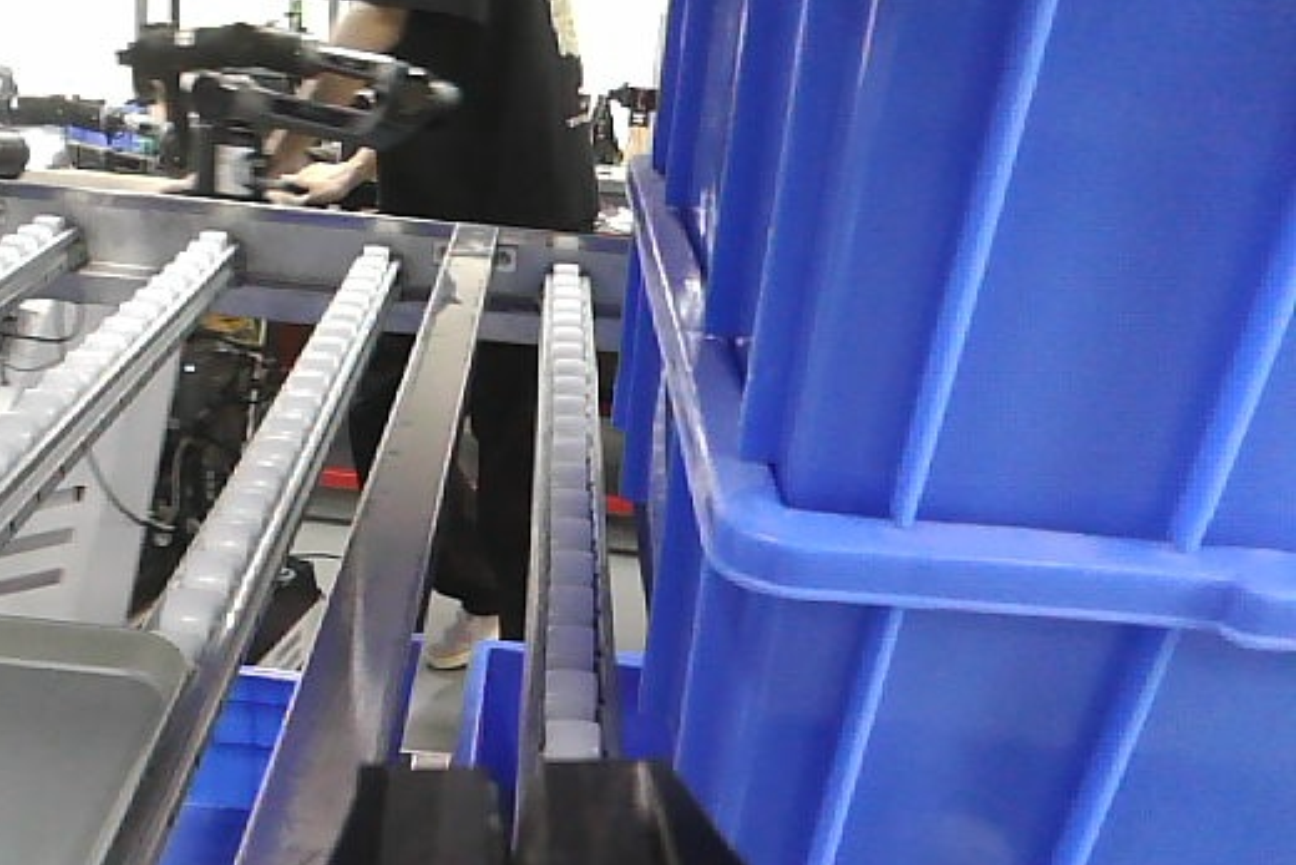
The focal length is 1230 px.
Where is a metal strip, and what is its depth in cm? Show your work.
Pixel: (345, 714)
Edge pixels: (311, 667), (405, 699)
Size in the image = sqrt((405 - 311)^2 + (699 - 667)^2) = 99 px
Physical size ≈ 4.0 cm
Depth = focal length * physical size / size in the image = 1230 * 4.0 / 99 = 49.7 cm
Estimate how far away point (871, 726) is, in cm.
30.3
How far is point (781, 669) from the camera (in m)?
0.302
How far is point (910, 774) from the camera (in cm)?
31.1
